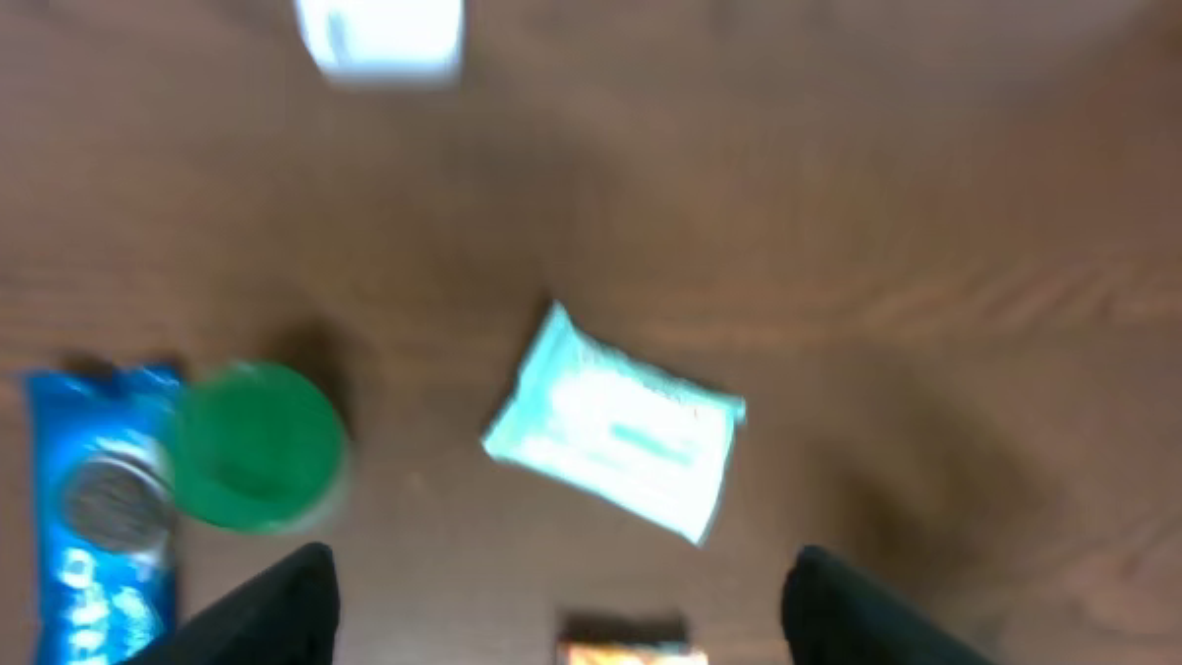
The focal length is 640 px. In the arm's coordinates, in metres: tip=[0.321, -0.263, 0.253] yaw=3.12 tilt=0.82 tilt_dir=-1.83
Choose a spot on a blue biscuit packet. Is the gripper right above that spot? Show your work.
Blue biscuit packet: pixel (103, 532)
Going straight down, the gripper lands at: (434, 576)
Offset right in the image ≈ -0.145 m
Offset up in the image ≈ 0.016 m
Image right, in the arm's axes = (cos(yaw), sin(yaw)) = (cos(3.12), sin(3.12)) = (-1.000, 0.022)
Image up, in the arm's axes = (-sin(yaw), cos(yaw)) = (-0.022, -1.000)
Move = offset right × image right + offset up × image up = -0.145 × (-1.000, 0.022) + 0.016 × (-0.022, -1.000) = (0.145, -0.019) m
Target = tip + move = (0.321, -0.263) + (0.145, -0.019) = (0.466, -0.282) m
Length of the move = √(0.145² + (-0.019)²) = 0.146 m
Lined up (within 0.02 m)? 0.146 ≥ 0.02, so no
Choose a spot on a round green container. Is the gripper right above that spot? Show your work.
Round green container: pixel (258, 447)
Going straight down, the gripper lands at: (434, 576)
Offset right in the image ≈ -0.077 m
Offset up in the image ≈ 0.046 m
Image right, in the arm's axes = (cos(yaw), sin(yaw)) = (cos(3.12), sin(3.12)) = (-1.000, 0.022)
Image up, in the arm's axes = (-sin(yaw), cos(yaw)) = (-0.022, -1.000)
Move = offset right × image right + offset up × image up = -0.077 × (-1.000, 0.022) + 0.046 × (-0.022, -1.000) = (0.076, -0.048) m
Target = tip + move = (0.321, -0.263) + (0.076, -0.048) = (0.397, -0.311) m
Length of the move = √(0.076² + (-0.048)²) = 0.090 m
Lined up (within 0.02 m)? 0.090 ≥ 0.02, so no
